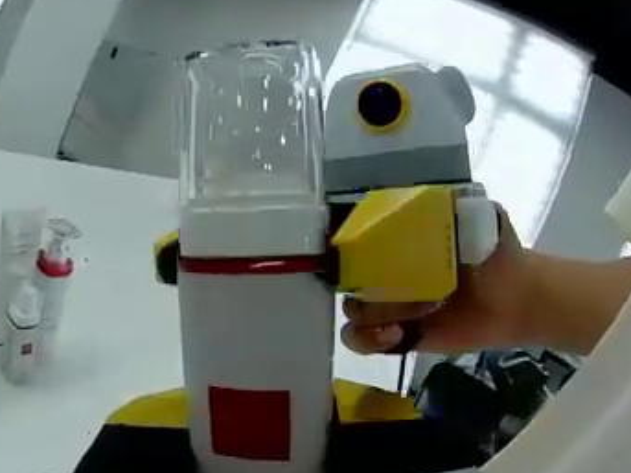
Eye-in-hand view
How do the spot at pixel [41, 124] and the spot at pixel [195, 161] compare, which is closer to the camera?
the spot at pixel [195, 161]
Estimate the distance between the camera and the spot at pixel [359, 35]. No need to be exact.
2.6 metres
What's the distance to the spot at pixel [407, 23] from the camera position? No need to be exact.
2.5 metres
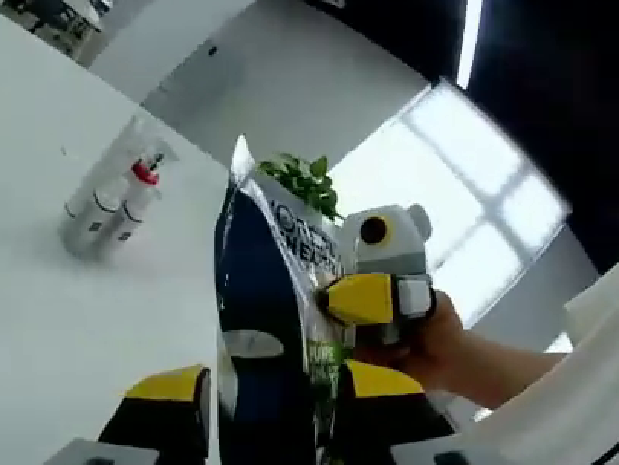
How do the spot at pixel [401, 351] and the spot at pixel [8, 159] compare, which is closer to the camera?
the spot at pixel [401, 351]
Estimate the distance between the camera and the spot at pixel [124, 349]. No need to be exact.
0.3 metres
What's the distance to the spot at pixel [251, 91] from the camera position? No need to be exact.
3.0 metres
